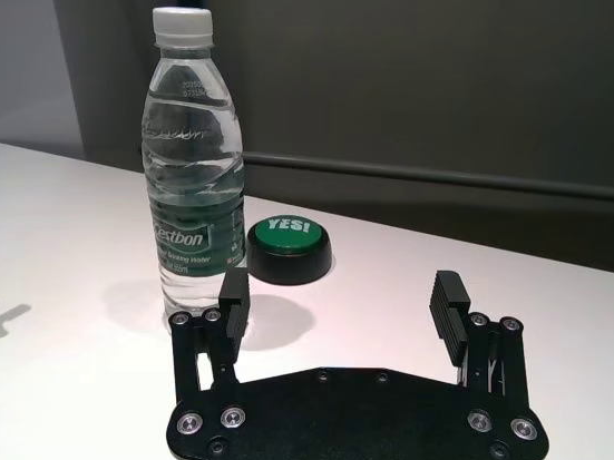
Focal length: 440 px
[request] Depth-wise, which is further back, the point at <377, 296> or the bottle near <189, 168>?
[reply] point at <377, 296>
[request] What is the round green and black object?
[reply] A "YES!" button
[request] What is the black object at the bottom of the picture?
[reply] A robot gripper
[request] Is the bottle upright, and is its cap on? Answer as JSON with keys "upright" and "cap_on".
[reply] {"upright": true, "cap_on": true}
